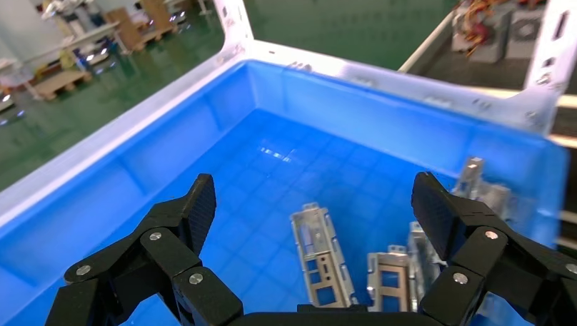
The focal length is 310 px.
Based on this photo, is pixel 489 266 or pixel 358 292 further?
pixel 358 292

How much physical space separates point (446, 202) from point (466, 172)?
0.19m

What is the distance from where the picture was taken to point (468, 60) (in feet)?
3.53

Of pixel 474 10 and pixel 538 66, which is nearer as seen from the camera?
pixel 538 66

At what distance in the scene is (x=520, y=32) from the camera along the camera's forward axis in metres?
0.97

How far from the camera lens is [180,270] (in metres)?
0.09

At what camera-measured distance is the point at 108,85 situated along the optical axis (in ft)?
11.15

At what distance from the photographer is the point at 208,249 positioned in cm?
29.6

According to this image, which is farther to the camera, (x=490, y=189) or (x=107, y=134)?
(x=107, y=134)

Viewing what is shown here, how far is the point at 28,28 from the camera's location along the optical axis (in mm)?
3593

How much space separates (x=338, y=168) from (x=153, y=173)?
0.20 meters

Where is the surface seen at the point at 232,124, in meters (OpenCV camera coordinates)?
(-0.074, -0.051, 0.414)

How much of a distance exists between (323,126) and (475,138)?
0.17 metres

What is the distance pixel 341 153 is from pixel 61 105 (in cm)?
378.2

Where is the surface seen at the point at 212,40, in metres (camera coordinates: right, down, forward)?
(-0.928, -1.505, 3.834)

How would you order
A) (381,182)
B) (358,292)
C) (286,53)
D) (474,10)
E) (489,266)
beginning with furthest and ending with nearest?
(474,10) → (286,53) → (381,182) → (358,292) → (489,266)

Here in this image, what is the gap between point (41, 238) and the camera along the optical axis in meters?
0.27

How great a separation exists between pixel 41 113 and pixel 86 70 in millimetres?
791

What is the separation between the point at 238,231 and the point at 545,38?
14.88 inches

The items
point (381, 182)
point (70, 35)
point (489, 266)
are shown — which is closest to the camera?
point (489, 266)

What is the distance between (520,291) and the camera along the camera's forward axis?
9.7 centimetres

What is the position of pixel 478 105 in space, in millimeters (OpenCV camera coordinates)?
(249, -75, 399)

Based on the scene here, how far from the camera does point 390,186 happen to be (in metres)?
0.33
